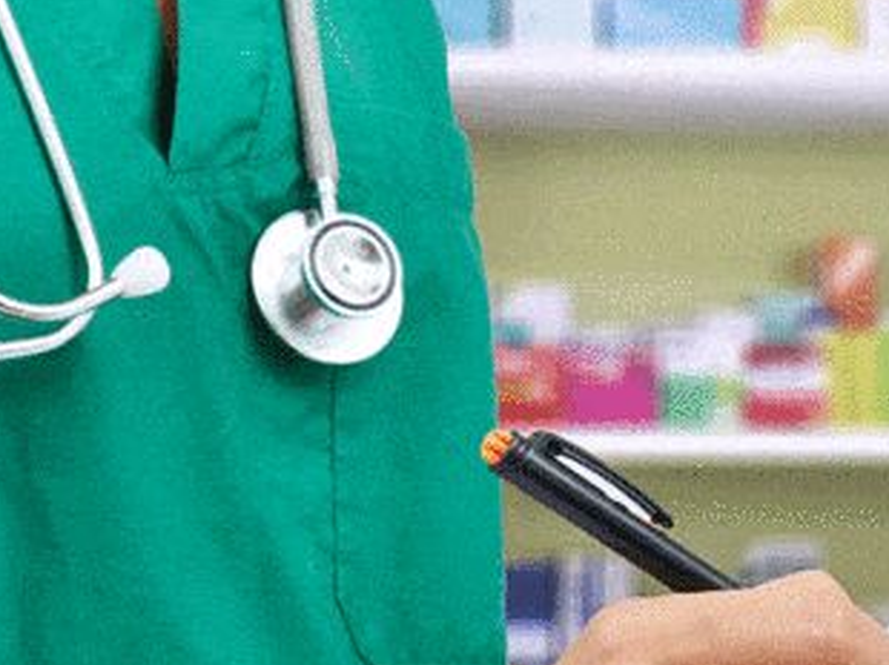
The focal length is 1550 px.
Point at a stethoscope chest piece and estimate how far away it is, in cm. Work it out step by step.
Position in the image: (328, 285)
Edge pixels: (268, 227), (388, 339)
Span in pixels = sqrt((388 - 268)^2 + (339 - 227)^2) = 164 px
Real span ≈ 4.7 cm
Depth = focal length * real span / span in pixels = 1550 * 4.7 / 164 = 44.4 cm
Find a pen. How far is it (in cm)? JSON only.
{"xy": [629, 523], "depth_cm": 36.2}
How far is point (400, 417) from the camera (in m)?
0.490
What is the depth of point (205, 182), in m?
0.449
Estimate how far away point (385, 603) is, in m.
0.482
